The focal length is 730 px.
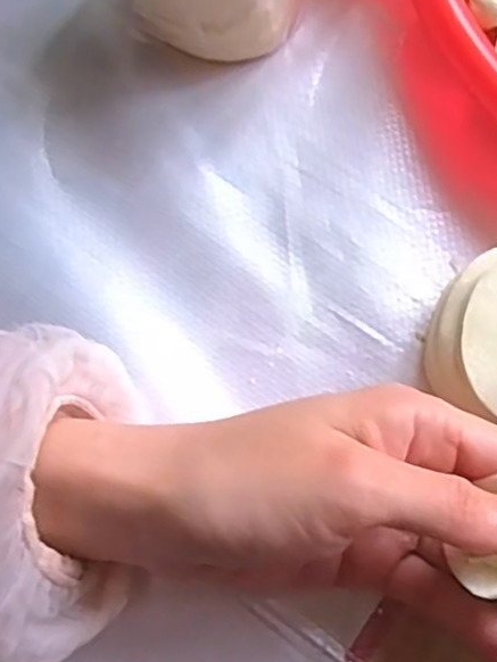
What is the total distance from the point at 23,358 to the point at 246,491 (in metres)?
0.075

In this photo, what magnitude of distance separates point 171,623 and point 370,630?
0.229 feet

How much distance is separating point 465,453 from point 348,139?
145 mm

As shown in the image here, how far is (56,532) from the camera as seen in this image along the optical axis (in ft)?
0.710

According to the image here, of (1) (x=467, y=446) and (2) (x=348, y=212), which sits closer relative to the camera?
(1) (x=467, y=446)

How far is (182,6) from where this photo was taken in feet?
0.909

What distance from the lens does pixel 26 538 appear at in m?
0.203

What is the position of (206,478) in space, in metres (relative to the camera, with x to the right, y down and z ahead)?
(-0.011, 0.040, 0.199)

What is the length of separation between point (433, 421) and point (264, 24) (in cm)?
17.5

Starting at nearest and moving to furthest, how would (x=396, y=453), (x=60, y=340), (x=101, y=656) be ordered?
(x=396, y=453)
(x=60, y=340)
(x=101, y=656)

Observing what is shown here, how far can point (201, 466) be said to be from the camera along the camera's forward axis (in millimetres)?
202

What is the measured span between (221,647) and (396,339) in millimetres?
128

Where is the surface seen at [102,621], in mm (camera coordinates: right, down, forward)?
(-47, 94, 237)

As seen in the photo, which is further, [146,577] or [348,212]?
[348,212]

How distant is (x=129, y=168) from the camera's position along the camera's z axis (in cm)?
30.5

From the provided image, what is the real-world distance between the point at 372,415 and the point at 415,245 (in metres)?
0.098

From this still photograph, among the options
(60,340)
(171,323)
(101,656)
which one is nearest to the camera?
(60,340)

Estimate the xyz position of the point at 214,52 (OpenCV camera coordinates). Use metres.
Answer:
(-0.013, -0.111, 0.305)

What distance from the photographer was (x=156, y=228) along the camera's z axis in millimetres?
298

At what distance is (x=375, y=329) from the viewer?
0.907ft

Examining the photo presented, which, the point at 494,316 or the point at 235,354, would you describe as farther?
the point at 235,354

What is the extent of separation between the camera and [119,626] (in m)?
0.256

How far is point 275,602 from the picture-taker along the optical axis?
0.251 m
